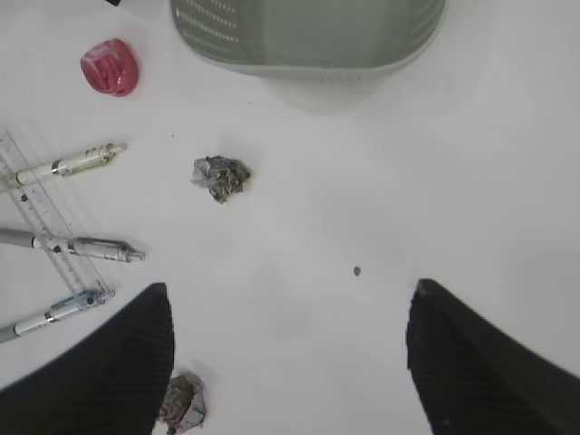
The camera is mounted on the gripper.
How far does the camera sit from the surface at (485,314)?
0.315 m.

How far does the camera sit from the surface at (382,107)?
0.318 m.

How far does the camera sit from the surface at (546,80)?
0.296 m.

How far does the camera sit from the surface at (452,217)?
0.314 m.

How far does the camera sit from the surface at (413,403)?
0.331 m.

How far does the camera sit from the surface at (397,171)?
0.319 m.

